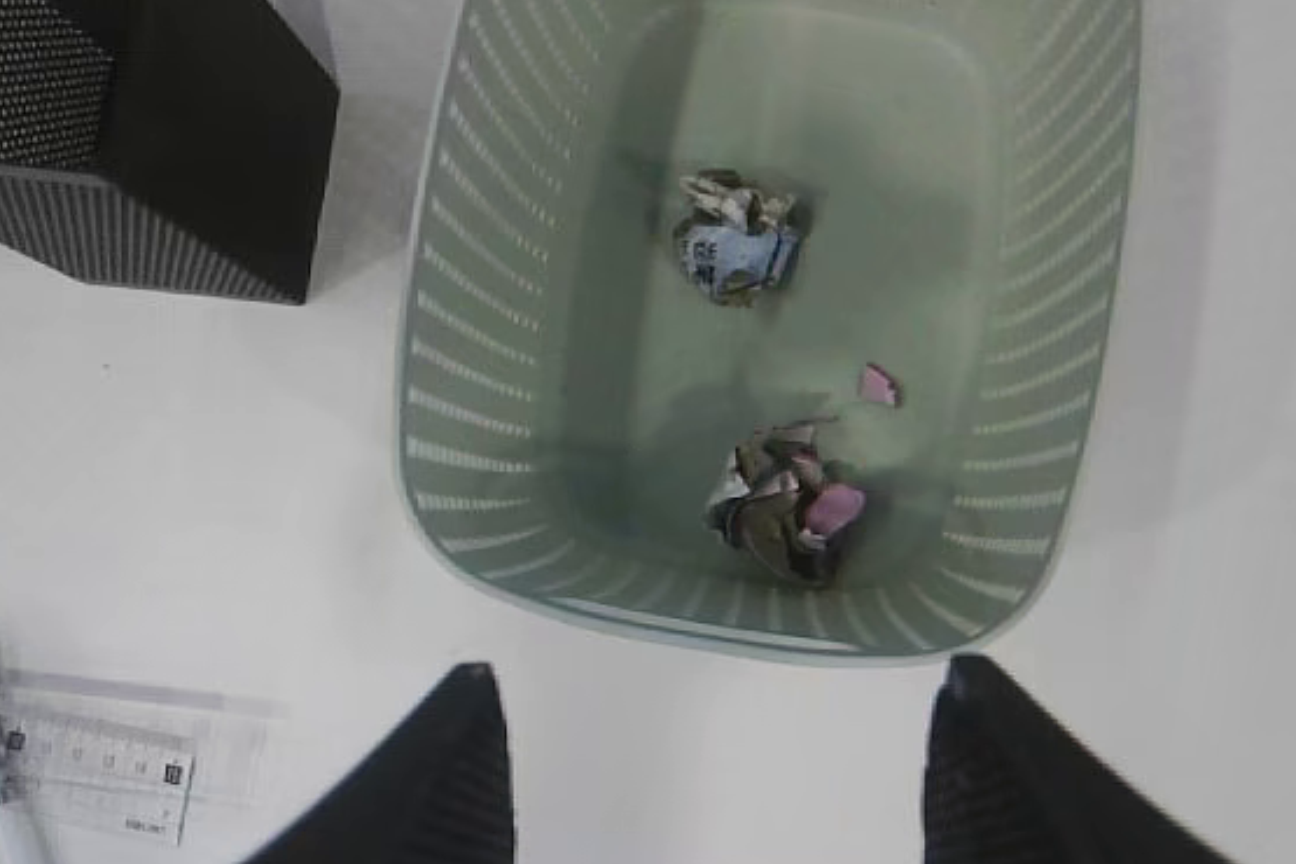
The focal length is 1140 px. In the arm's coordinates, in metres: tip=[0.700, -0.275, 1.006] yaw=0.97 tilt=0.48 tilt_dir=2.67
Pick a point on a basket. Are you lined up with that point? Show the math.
Basket: pixel (451, 311)
Going straight down, the gripper lands at: (743, 573)
Offset right in the picture ≈ -0.071 m
Offset up in the picture ≈ 0.068 m
Picture right, in the arm's axes = (cos(yaw), sin(yaw)) = (cos(0.97), sin(0.97)) = (0.565, 0.825)
Picture up, in the arm's axes = (-sin(yaw), cos(yaw)) = (-0.825, 0.565)
Move = offset right * picture right + offset up * picture up = -0.071 * (0.565, 0.825) + 0.068 * (-0.825, 0.565) = (-0.096, -0.020) m
Target = tip + move = (0.700, -0.275) + (-0.096, -0.020) = (0.604, -0.295) m
Distance to move = sqrt((-0.096)^2 + (-0.020)^2) = 0.098 m
Lined up (within 0.02 m)? 0.098 >= 0.02, so no
